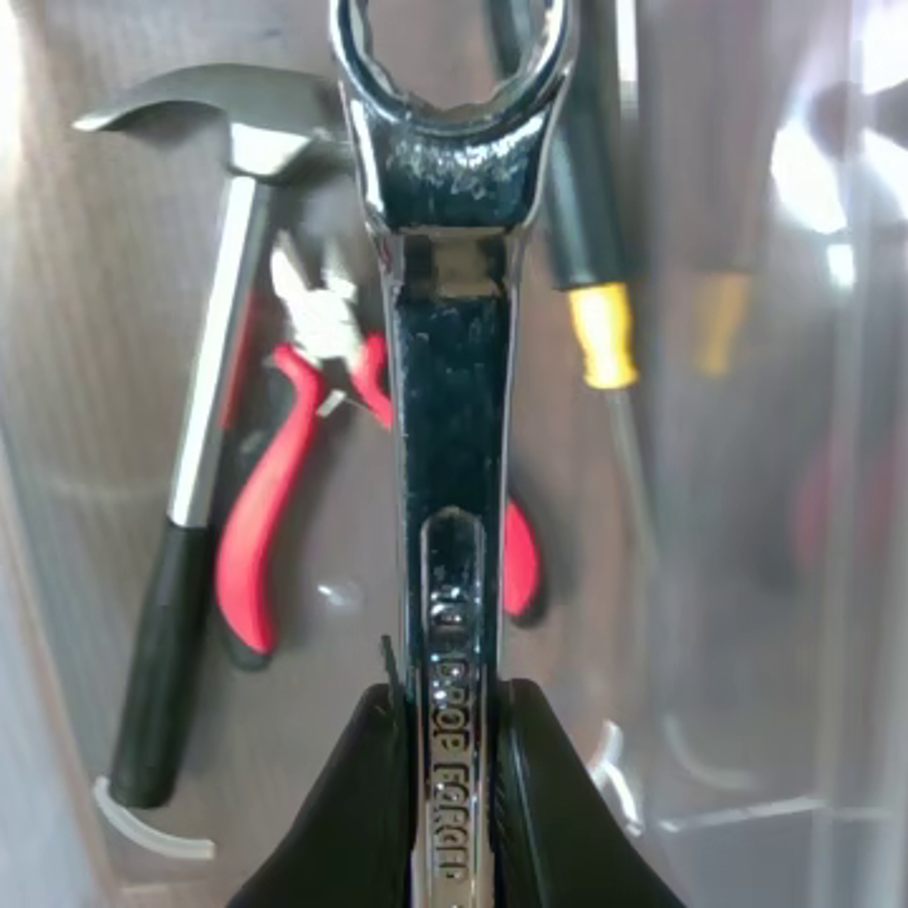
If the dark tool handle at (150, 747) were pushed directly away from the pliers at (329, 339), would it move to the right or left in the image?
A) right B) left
B)
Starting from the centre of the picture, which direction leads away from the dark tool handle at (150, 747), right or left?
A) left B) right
B)
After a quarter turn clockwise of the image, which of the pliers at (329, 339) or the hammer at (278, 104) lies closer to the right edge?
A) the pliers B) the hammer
B)
